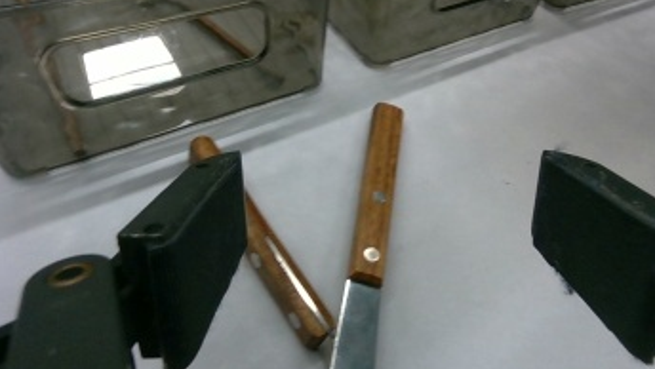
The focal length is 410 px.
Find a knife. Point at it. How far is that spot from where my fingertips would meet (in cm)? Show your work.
Where the fingertips would meet: pixel (392, 174), depth: about 11.4 cm
Knife: pixel (357, 331), depth: about 13.9 cm
Forward = object depth - fingertip depth = 13.9 - 11.4 = 2.5 cm
Right of the fingertips: about -1.0 cm
Down from the fingertips: about 5.5 cm
Distance = sqrt(forward^2 + right^2 + down^2) = sqrt(2.5^2 + (-1.0)^2 + 5.5^2) = 6.1 cm
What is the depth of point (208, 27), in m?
0.247
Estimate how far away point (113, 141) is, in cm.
18.0
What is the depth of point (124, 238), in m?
0.063
